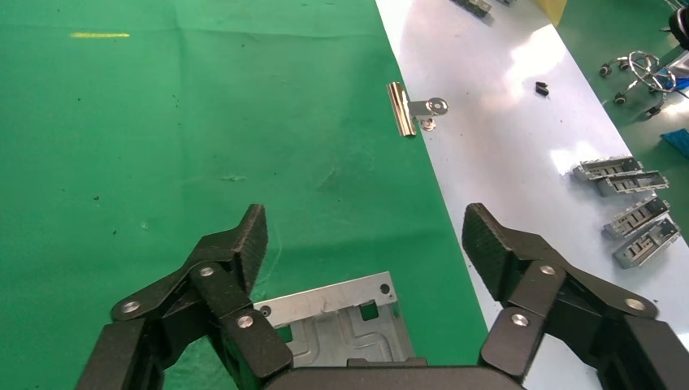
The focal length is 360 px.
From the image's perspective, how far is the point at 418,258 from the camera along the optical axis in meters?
0.335

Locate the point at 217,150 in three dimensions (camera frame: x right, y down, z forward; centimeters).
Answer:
(-12.2, -4.5, 33.3)

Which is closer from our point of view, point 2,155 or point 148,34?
point 2,155

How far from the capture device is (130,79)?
0.344 m

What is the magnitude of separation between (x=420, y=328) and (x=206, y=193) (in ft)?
0.727

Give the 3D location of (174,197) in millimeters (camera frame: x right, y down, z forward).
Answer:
(-149, -1, 305)

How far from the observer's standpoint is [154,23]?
1.255ft

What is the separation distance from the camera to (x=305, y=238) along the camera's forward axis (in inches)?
12.49

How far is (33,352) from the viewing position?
23.8 centimetres

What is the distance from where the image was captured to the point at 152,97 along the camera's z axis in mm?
341

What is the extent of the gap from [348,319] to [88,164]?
25.4 centimetres

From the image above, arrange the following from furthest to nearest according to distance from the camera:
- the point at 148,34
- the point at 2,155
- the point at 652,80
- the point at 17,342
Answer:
the point at 652,80 → the point at 148,34 → the point at 2,155 → the point at 17,342

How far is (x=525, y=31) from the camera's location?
0.712 metres

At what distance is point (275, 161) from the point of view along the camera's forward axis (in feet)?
1.127

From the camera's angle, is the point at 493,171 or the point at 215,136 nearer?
the point at 215,136

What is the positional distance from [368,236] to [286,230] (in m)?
0.076

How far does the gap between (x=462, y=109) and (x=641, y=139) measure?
71.34 inches

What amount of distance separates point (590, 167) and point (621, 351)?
554mm

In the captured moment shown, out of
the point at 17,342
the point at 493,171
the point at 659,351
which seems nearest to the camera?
the point at 659,351

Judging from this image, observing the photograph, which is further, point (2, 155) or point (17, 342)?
point (2, 155)

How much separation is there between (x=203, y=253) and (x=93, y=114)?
28.9cm

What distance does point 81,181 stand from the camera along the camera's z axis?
0.292 m

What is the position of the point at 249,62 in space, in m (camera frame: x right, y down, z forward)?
(-0.106, -0.149, 0.388)
